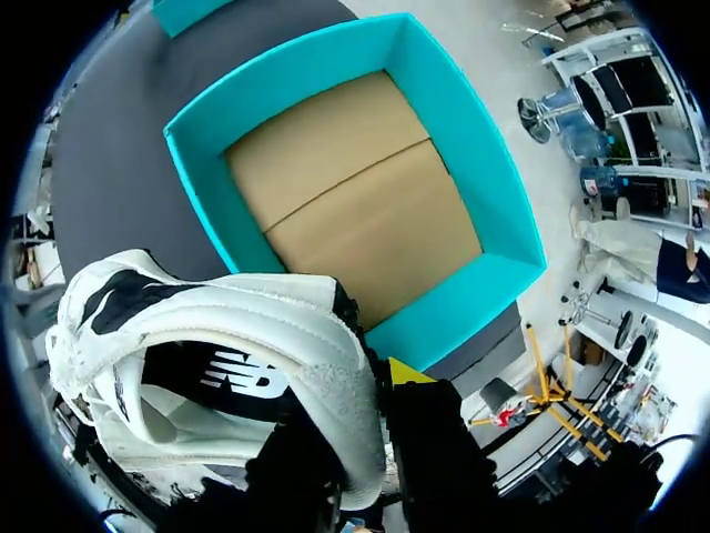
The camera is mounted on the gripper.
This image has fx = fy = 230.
The estimated depth of the point at [439, 248] from the camera is 0.349 m.
The point at [477, 313] and the point at [462, 191] sit about 0.188 m from each other.
The estimated depth of the point at [462, 191] from the camera is 0.325 m.
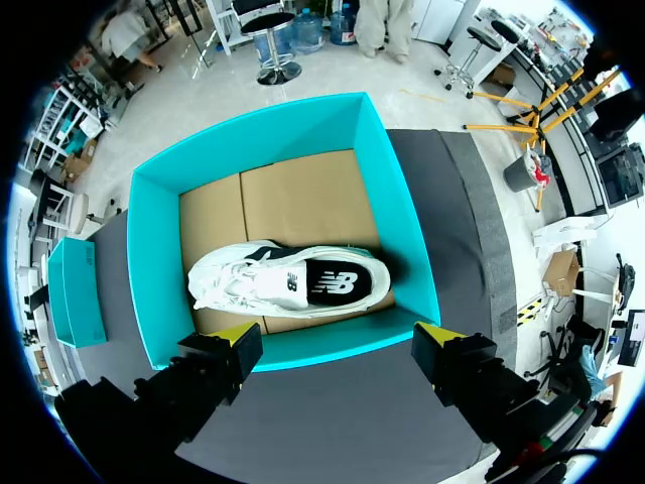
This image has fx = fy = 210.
The estimated depth of the point at [385, 310] from the camera is 0.318 m.
The point at [418, 152] and the point at [288, 162] sit about 0.249 m from each other.
The estimated depth of the point at [220, 177] from the camera is 0.329 m.
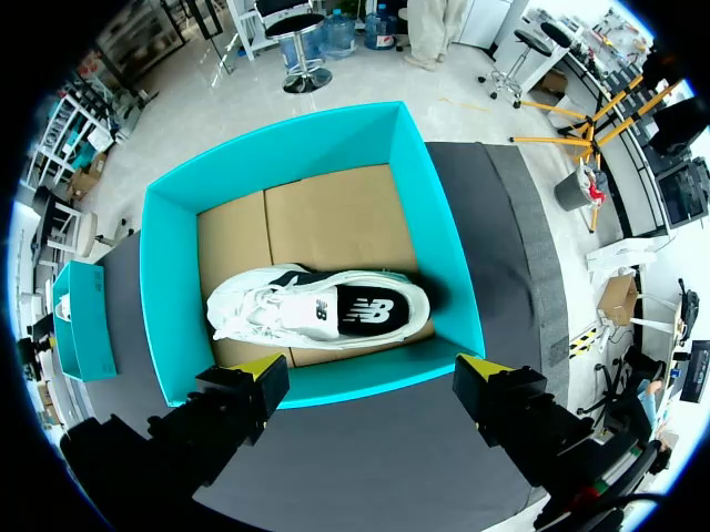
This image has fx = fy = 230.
The estimated depth of the point at [396, 125] from the camera is 0.255 m.
The point at [551, 207] and the point at [535, 368] sit about 1.415 m from each other.
The estimated depth of the point at [366, 441] from the camera is 0.306 m.
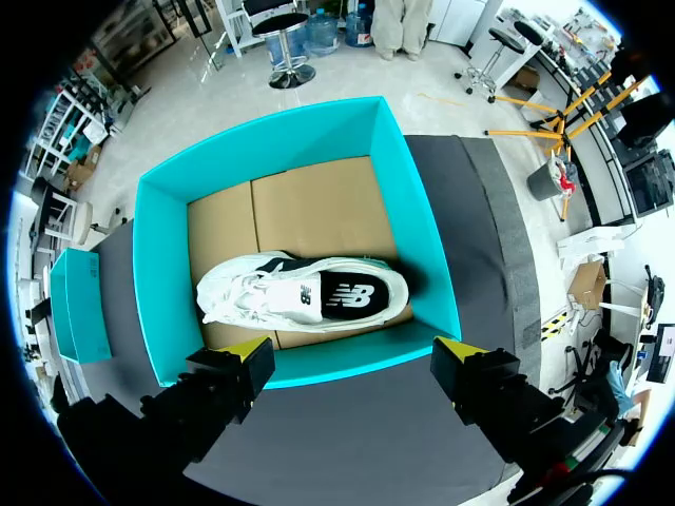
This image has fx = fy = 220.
The estimated depth of the point at [180, 173] from the camera is 0.236 m.
The point at [331, 235] and the point at [180, 173] sit about 0.260 m from each other.
The estimated depth of the point at [424, 365] from the camera is 0.323 m.
